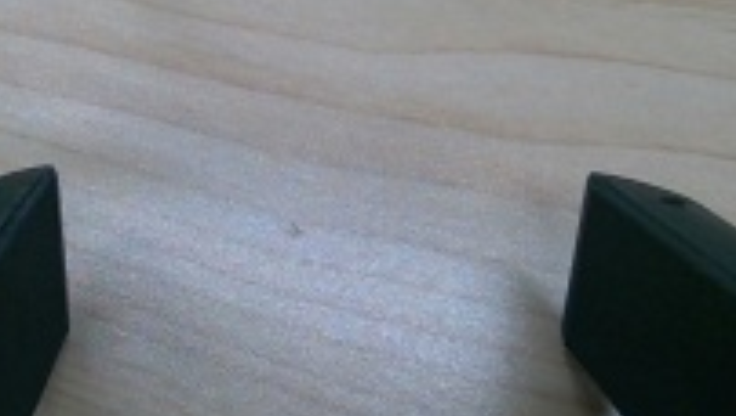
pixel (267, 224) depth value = 4.4 inches
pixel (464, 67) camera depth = 5.1 inches
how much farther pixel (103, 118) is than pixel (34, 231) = 1.5 inches
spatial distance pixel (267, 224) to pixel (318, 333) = 0.7 inches
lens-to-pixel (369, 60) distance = 5.0 inches
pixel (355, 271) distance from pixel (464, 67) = 1.6 inches
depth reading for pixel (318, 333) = 4.1 inches
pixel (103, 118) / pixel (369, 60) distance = 1.7 inches
